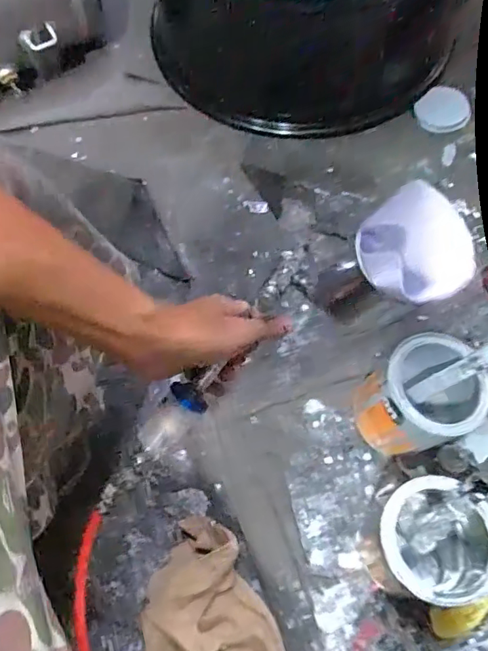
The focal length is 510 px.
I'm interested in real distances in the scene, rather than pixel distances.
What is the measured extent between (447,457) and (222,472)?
27.8cm

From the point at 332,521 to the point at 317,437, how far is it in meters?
0.10

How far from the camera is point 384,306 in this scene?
2.334 feet

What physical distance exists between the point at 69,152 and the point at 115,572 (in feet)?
2.03

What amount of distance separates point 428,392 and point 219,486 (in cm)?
27.1

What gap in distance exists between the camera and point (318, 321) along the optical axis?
0.72 m

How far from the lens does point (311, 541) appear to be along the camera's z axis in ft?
1.95

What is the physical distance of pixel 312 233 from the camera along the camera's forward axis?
30.52 inches

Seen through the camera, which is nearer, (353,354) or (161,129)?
(353,354)

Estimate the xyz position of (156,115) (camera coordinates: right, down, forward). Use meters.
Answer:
(-0.149, -0.356, 0.872)

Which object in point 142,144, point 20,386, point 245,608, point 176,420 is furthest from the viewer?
point 142,144

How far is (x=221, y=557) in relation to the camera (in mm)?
562

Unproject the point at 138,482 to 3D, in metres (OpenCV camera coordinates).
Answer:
(-0.130, 0.194, 0.633)

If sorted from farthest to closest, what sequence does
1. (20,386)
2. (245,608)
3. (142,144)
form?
(142,144) → (245,608) → (20,386)

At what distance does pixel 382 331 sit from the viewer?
2.311 ft

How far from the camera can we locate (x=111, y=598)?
1.910ft

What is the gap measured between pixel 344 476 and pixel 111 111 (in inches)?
27.46

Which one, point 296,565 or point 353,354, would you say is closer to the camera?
point 296,565

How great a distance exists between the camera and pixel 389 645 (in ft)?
1.81

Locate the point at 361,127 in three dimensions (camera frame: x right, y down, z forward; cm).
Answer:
(20.0, -33.8, 87.7)

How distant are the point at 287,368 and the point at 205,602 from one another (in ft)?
0.96

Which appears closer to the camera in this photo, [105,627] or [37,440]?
[37,440]

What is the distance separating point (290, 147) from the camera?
856 mm
